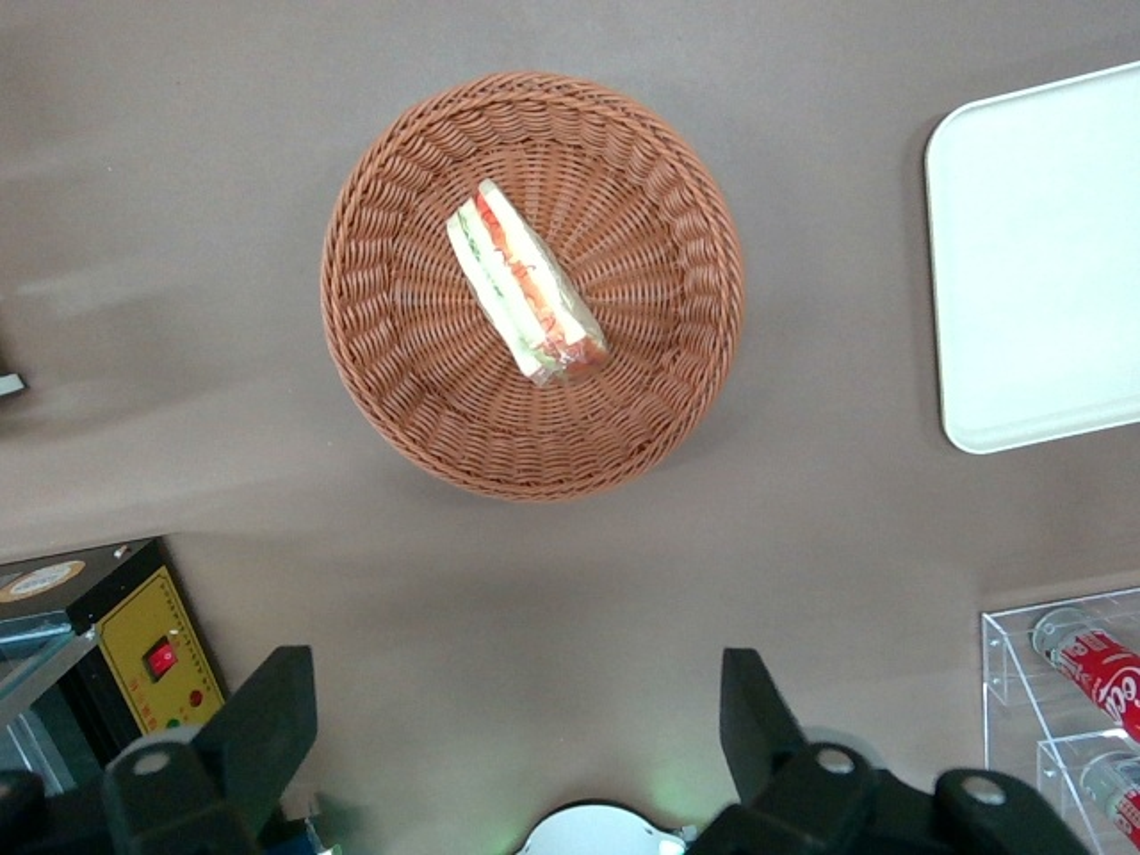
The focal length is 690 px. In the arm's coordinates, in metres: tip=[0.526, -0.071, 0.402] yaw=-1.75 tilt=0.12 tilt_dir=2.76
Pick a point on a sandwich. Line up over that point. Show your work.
Sandwich: at (521, 287)
Spot straight below the gripper: (568, 360)
Offset right in the image ≈ -0.026 m
Offset up in the image ≈ 0.064 m
Image right, in the arm's axes = (cos(yaw), sin(yaw)) = (cos(-1.75), sin(-1.75)) = (-0.178, -0.984)
Image up, in the arm's axes = (-sin(yaw), cos(yaw)) = (0.984, -0.178)
Move = offset right × image right + offset up × image up = -0.026 × (-0.178, -0.984) + 0.064 × (0.984, -0.178) = (0.068, 0.014) m
Target = tip + move = (0.526, -0.071) + (0.068, 0.014) = (0.594, -0.057) m
Length of the move = √(0.068² + 0.014²) = 0.069 m
Lined up already (within 0.02 m)? 0.069 ≥ 0.02, so no
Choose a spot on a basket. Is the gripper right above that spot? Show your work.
Basket: at (394, 374)
Spot straight below the gripper: (568, 360)
Offset right in the image ≈ -0.131 m
Offset up in the image ≈ -0.004 m
Image right, in the arm's axes = (cos(yaw), sin(yaw)) = (cos(-1.75), sin(-1.75)) = (-0.178, -0.984)
Image up, in the arm's axes = (-sin(yaw), cos(yaw)) = (0.984, -0.178)
Move = offset right × image right + offset up × image up = -0.131 × (-0.178, -0.984) + (-0.004) × (0.984, -0.178) = (0.019, 0.130) m
Target = tip + move = (0.526, -0.071) + (0.019, 0.130) = (0.545, 0.059) m
Length of the move = √(0.019² + 0.130²) = 0.131 m
Lined up (within 0.02 m)? 0.131 ≥ 0.02, so no
